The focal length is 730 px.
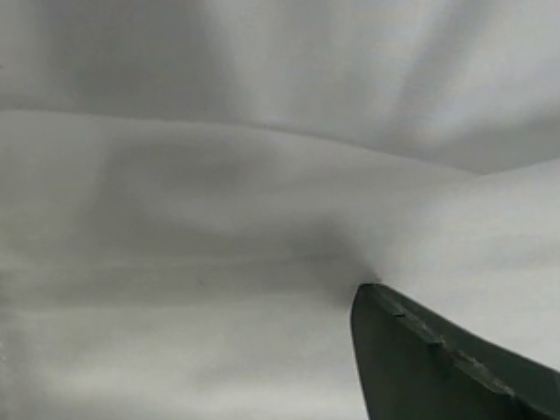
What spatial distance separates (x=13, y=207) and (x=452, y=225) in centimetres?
9.0

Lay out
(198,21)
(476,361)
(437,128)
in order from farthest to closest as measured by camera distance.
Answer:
(437,128) → (198,21) → (476,361)

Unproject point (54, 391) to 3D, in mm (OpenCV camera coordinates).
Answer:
(-52, 42, 161)

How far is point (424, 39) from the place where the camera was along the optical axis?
0.14m

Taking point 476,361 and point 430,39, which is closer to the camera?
point 476,361

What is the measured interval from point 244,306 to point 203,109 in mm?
48

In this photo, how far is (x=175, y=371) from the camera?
0.16 metres

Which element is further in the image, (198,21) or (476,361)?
(198,21)

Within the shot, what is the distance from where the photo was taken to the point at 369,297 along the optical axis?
0.14m

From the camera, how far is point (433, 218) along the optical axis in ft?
0.51

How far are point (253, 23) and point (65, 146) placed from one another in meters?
0.04

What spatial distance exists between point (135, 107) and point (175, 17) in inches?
0.70

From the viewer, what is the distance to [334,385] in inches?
6.93

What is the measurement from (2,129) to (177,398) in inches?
2.97

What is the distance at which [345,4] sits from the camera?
132 mm

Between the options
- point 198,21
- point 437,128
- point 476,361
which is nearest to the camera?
point 476,361

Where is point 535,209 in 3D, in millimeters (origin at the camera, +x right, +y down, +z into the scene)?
(52, 0, 158)

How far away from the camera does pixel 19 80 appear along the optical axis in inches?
4.83

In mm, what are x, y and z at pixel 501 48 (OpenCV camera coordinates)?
(41, -30, 142)

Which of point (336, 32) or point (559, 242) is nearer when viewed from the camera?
point (336, 32)

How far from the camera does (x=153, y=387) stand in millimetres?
164

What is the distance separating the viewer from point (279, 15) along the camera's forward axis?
0.426 feet

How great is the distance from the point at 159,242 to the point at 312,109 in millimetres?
41
